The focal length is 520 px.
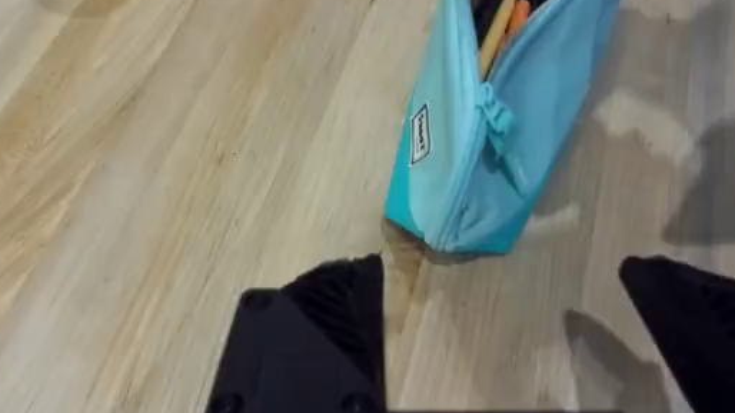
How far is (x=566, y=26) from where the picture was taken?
25.2cm

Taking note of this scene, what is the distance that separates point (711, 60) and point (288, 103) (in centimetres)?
28.8

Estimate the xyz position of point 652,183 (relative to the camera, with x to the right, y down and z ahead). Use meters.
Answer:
(0.172, -0.014, 0.309)

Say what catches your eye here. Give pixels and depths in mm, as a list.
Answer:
- bag [484, 153]: 245 mm

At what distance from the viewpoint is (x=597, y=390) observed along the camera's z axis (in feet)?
0.849

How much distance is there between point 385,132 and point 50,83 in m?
0.251

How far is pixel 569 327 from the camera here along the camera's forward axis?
275 millimetres

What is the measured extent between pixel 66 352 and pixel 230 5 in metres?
0.272

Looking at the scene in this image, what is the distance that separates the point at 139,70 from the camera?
1.282 ft

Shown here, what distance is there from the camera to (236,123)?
360 millimetres

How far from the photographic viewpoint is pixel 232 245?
31.8 centimetres

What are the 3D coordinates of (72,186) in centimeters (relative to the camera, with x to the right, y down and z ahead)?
(-19.3, -1.3, 34.9)

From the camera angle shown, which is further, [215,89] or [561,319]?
[215,89]

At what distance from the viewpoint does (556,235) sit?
0.300 metres

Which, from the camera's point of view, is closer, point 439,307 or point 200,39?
point 439,307

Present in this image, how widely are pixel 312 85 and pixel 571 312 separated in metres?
0.225

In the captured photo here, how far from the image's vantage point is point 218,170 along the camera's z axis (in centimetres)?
34.4

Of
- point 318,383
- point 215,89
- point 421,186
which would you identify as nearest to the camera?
point 318,383
